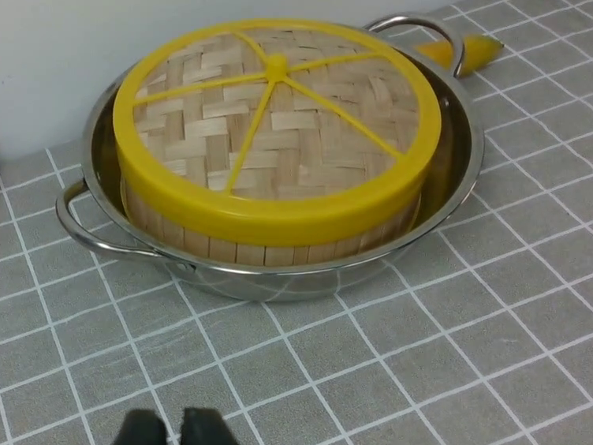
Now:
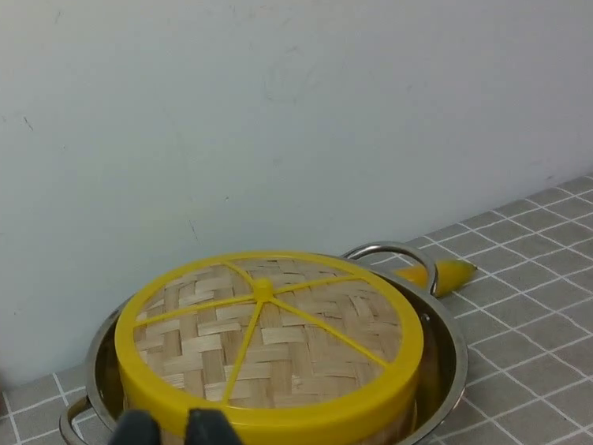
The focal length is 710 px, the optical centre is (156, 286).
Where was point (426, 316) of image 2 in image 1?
[445, 101]
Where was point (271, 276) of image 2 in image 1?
[285, 51]
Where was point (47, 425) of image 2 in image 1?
[42, 203]
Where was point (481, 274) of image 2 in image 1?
[506, 52]
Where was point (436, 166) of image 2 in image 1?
out of view
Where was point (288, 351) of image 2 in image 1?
[297, 139]
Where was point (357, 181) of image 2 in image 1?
out of view
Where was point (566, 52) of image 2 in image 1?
out of view
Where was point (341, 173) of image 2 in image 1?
out of view
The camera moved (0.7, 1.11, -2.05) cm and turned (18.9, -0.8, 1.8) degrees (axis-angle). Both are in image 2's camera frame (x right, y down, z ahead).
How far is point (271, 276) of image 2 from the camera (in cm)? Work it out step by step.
In image 1: (285, 51)
Lens distortion: small
Without the rotation = (285, 51) rotated by (-18.9, 0.8, -1.8) degrees = (285, 289)
Disparity in x = 285 - 271 = 14 px
Pixels from centre = 285 - 156 = 129 px
Depth = (focal length * move right - pixels from centre * move ahead) / disparity = (710 * 0.7 - 129 * (-2.05)) / 14 = (497 - (-264.45)) / 14 = 761.45 / 14 = 54.4 cm
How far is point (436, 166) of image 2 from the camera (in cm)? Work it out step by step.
In image 1: out of view, so can't triangulate
Depth: about 76.4 cm
